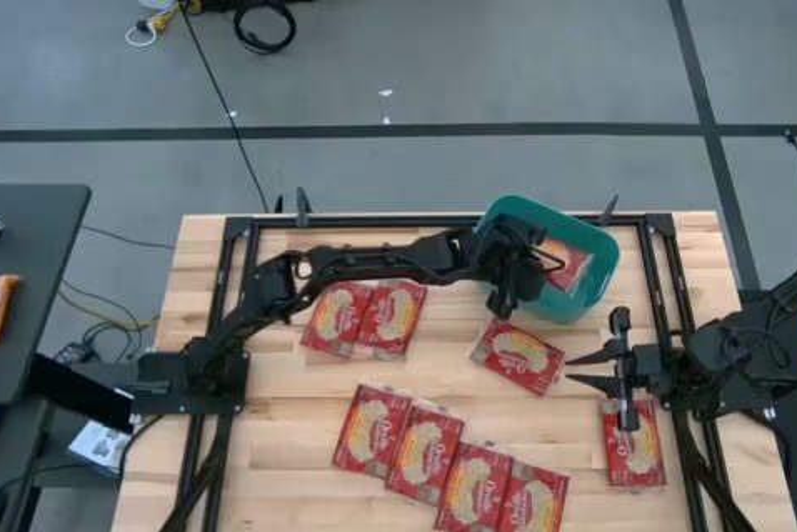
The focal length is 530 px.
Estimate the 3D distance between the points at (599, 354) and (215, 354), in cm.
61.3
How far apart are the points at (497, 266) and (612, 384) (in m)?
0.27
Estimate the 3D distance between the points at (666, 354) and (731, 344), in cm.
9.2
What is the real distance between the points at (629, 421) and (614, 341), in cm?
11.6
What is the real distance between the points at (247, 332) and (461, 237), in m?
0.37
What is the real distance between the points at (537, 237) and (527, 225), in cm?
2.9
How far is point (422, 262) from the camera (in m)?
0.81
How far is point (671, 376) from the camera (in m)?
0.76
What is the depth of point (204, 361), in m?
0.89
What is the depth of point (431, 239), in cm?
83.4
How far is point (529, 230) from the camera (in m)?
0.91
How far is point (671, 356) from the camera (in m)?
0.77
